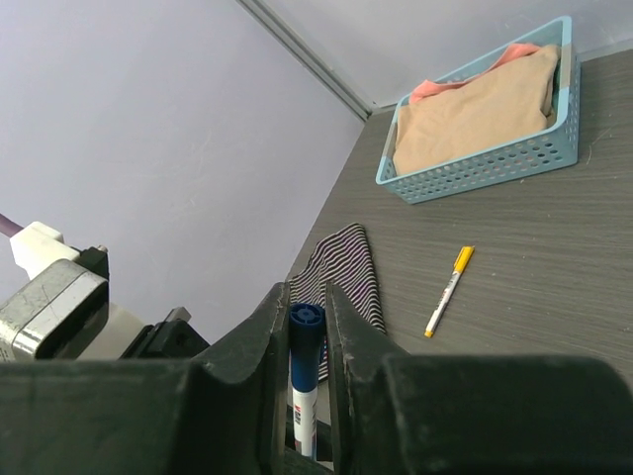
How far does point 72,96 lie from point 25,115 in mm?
83

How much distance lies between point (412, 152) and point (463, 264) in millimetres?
218

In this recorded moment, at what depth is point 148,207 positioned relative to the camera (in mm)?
784

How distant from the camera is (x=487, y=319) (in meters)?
0.488

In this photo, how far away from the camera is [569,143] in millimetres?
478

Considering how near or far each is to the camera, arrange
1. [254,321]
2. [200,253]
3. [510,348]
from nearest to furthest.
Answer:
1. [254,321]
2. [510,348]
3. [200,253]

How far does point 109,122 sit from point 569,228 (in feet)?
2.535

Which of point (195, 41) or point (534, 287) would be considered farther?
point (195, 41)

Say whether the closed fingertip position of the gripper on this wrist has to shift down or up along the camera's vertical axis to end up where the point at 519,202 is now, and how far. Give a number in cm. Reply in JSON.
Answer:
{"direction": "up", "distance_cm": 7.3}

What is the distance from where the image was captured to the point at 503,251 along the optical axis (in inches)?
20.38

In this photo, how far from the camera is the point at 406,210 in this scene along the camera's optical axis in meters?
0.704

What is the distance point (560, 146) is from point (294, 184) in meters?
0.588

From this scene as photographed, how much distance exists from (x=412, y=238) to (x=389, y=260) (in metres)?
0.055

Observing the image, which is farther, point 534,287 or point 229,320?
point 229,320

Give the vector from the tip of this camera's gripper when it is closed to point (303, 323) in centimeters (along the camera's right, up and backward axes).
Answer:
(-0.1, -0.9, 2.1)

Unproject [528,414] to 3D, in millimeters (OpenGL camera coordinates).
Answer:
(18, -14, -31)

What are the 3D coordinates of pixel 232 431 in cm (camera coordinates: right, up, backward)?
(-1.1, -2.8, -5.6)

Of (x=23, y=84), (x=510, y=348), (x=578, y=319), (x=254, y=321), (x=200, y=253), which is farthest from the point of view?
(x=200, y=253)

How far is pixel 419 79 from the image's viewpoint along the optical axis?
2.712 feet

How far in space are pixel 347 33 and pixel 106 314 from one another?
79.6 cm

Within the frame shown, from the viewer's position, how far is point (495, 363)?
0.034 m

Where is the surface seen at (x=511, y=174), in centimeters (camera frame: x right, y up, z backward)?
(28.5, 9.6, -54.9)

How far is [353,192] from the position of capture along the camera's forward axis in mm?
860

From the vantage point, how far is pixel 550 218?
491mm

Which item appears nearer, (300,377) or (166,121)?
(300,377)

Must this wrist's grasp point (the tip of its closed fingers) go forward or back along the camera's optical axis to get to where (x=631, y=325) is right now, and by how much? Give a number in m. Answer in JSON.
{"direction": "forward", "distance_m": 0.227}

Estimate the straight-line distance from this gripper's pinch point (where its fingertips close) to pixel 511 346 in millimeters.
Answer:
395
